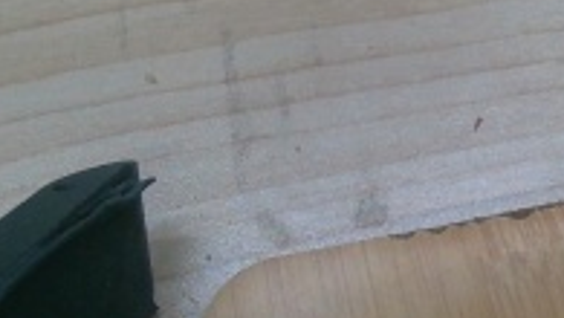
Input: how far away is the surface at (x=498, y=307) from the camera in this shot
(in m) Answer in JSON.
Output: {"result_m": 0.090}
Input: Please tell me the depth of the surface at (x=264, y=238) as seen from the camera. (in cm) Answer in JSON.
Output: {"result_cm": 10.6}
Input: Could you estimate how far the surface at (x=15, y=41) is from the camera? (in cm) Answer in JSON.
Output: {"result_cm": 12.4}
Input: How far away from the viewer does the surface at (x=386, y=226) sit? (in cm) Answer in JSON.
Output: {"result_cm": 10.6}
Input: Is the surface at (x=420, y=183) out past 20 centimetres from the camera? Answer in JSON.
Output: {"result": false}
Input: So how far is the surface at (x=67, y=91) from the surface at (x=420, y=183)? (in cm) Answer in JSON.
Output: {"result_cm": 6.5}
